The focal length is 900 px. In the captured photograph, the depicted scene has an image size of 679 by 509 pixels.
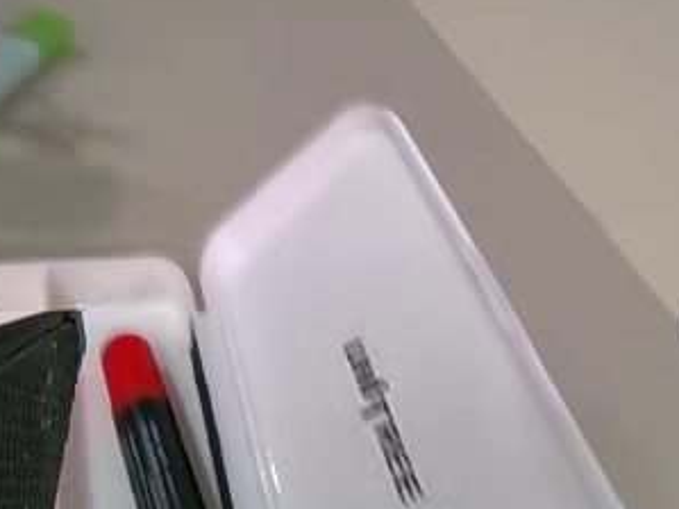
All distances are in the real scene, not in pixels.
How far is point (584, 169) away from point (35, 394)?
1.264 feet

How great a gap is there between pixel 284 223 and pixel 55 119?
0.170m

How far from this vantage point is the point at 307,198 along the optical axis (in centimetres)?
30.1

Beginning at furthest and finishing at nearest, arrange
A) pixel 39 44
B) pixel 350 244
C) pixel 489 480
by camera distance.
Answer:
pixel 39 44
pixel 350 244
pixel 489 480

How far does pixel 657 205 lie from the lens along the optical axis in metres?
0.419

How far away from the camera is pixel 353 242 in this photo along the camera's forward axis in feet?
0.904

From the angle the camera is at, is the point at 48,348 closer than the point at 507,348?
Yes

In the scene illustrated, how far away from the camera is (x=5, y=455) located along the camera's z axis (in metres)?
0.078

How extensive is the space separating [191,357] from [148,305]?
0.097ft

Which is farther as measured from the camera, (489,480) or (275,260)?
(275,260)

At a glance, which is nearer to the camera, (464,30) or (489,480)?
(489,480)

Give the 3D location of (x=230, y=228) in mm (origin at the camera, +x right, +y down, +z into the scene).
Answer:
(-39, -9, 319)

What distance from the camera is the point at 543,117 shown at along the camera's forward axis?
1.554ft

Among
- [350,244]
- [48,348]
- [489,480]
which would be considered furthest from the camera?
[350,244]

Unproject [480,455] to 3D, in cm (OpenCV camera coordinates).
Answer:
(3.3, 4.7, 21.0)

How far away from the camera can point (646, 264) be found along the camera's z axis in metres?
0.384

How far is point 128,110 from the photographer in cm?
43.0

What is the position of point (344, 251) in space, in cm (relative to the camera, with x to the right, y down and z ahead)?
(0.1, -0.1, 27.6)

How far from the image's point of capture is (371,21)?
53.7 cm

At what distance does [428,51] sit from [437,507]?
353 mm

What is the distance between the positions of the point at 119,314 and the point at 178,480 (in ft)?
0.269

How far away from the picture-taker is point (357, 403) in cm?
24.6

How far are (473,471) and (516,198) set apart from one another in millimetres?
223
